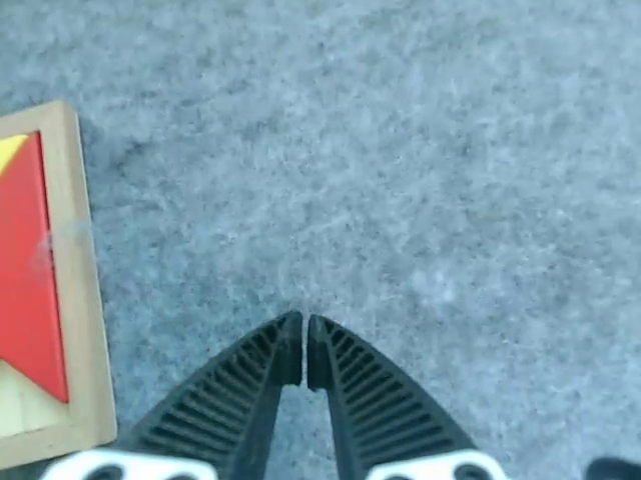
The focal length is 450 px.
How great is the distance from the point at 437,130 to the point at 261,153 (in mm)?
60

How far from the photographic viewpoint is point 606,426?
0.127m

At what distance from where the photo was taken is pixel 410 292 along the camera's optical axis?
14.1cm

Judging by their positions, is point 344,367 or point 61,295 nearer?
point 344,367

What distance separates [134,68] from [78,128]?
31 mm

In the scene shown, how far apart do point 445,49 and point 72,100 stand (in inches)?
5.53

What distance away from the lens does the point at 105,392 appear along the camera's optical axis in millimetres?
141

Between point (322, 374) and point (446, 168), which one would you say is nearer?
point (322, 374)

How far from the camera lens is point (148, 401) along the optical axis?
14.4 cm

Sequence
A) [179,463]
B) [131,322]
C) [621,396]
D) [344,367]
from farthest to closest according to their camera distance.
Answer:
[131,322], [621,396], [344,367], [179,463]

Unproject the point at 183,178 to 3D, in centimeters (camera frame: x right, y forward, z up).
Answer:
(-5.2, 15.9, 2.2)

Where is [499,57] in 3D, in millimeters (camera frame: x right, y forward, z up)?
(57, 155, 62)

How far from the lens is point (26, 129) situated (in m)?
0.162

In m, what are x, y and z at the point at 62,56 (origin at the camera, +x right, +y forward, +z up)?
(-0.106, 0.179, 0.073)

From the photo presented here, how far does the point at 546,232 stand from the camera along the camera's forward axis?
0.139 metres

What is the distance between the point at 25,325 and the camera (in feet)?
0.473

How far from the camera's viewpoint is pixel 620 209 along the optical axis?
0.449ft

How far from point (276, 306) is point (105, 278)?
62 mm

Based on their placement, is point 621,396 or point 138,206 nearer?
point 621,396

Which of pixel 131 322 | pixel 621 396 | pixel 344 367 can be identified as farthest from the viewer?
pixel 131 322

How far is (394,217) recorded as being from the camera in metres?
0.145

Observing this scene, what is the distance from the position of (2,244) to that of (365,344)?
0.420ft

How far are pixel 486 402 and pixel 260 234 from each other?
0.283ft
